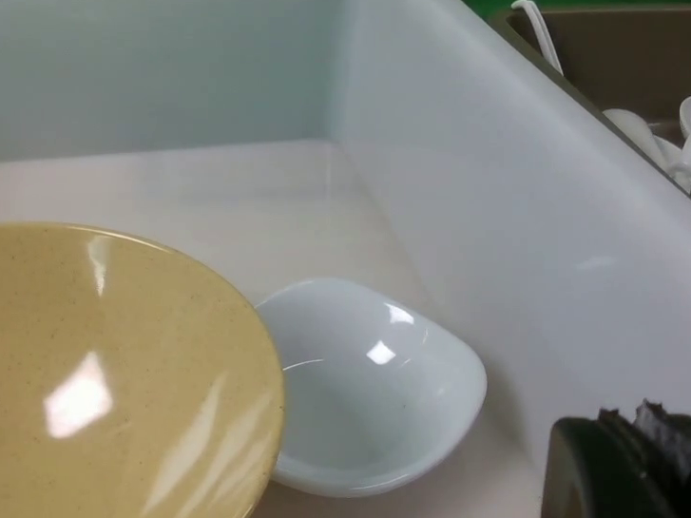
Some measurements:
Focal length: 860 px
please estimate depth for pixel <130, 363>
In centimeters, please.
38.3 centimeters
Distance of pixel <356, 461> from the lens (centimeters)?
39.8 centimeters
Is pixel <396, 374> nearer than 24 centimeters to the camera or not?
no
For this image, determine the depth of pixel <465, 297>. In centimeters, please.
46.9 centimeters
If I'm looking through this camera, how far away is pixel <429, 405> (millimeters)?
414 millimeters
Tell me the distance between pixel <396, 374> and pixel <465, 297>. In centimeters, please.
6.6 centimeters
